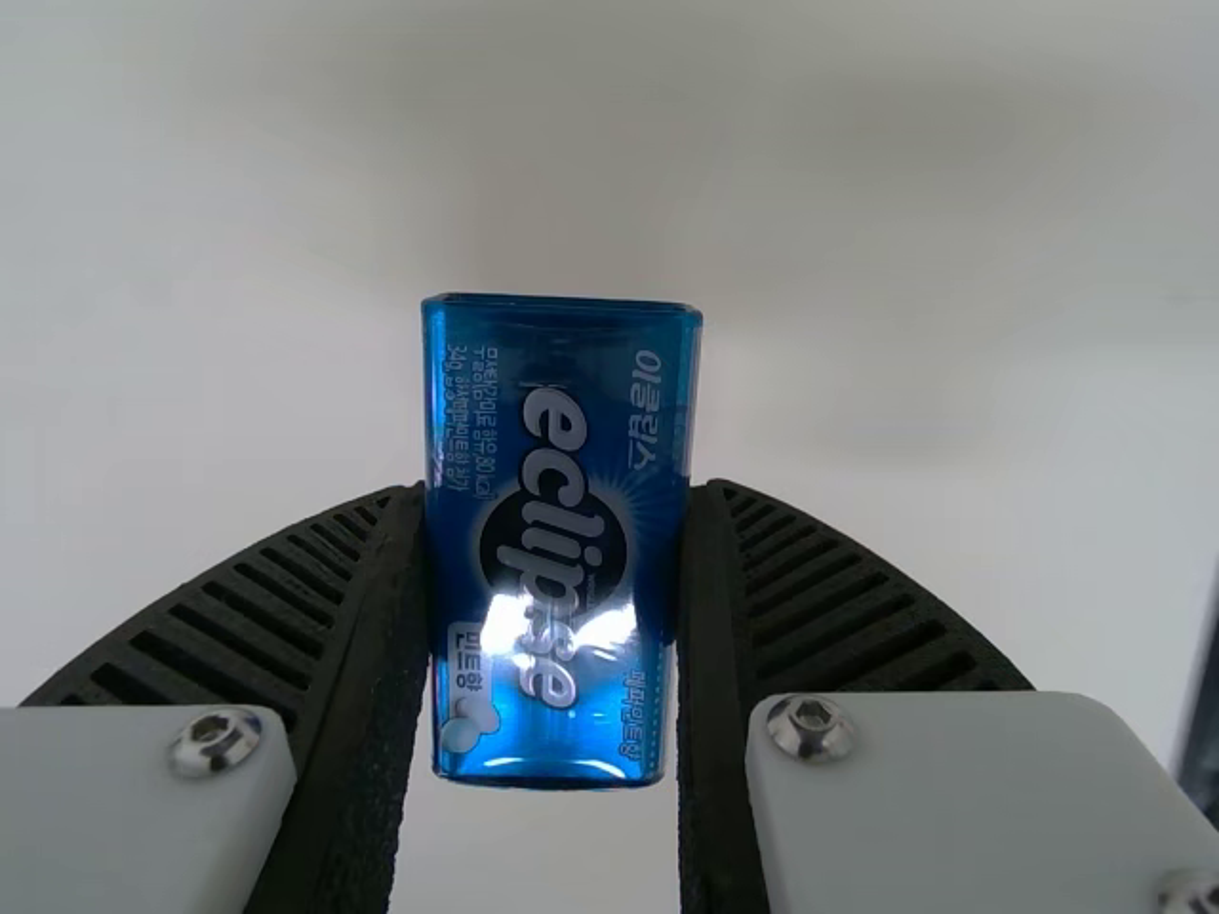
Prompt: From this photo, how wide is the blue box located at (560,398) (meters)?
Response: It measures about 0.035 meters.

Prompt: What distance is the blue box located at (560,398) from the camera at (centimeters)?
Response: The blue box located at (560,398) sits about 10.1 centimeters away.

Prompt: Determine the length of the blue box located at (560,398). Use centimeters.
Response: Approximately 7.1 centimeters.

